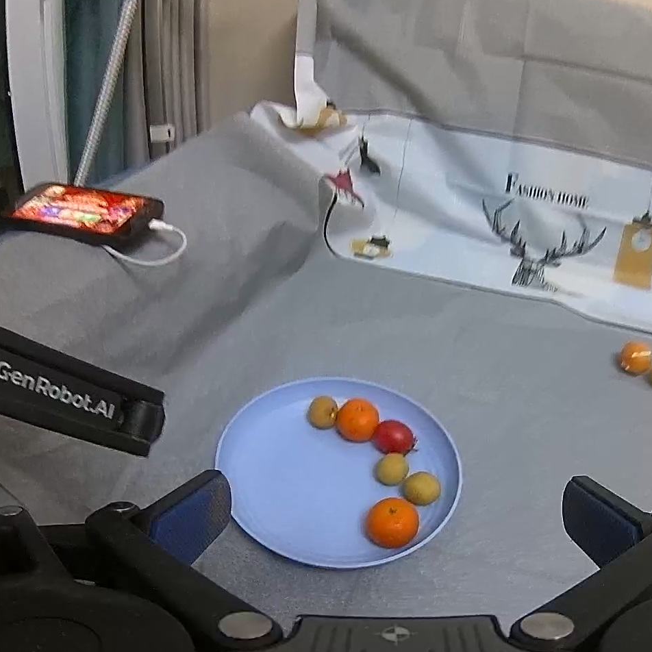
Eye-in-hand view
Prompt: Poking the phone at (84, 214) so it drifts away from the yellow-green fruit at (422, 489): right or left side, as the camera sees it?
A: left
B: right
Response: B

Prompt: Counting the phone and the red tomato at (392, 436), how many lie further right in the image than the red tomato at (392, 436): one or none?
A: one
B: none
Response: B

